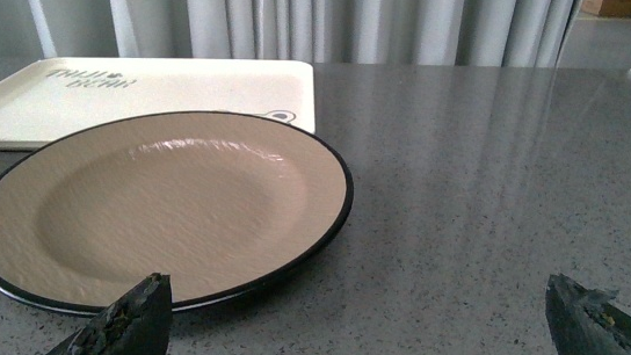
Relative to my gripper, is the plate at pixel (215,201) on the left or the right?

left

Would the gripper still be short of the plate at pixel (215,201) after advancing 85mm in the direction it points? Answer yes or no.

yes

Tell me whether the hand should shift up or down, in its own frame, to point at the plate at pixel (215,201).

down

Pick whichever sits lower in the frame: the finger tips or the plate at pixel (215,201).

the finger tips

